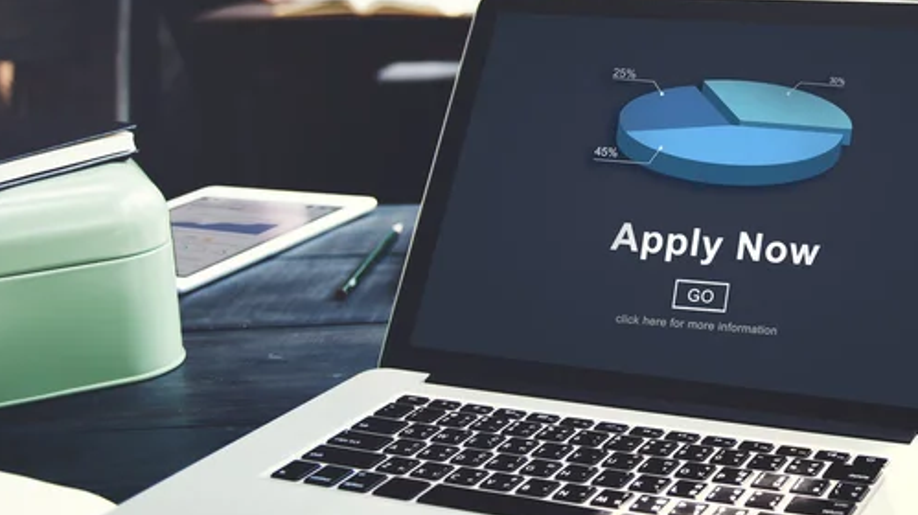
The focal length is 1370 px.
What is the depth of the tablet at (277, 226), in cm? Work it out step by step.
Endpoints: (176, 282), (374, 198)
Physical span ≈ 19.6 cm
Apparent span = √((374 − 176)² + (282 − 198)²) = 215 px
Depth = focal length × physical span / apparent span = 1370 × 19.6 / 215 = 124.9 cm
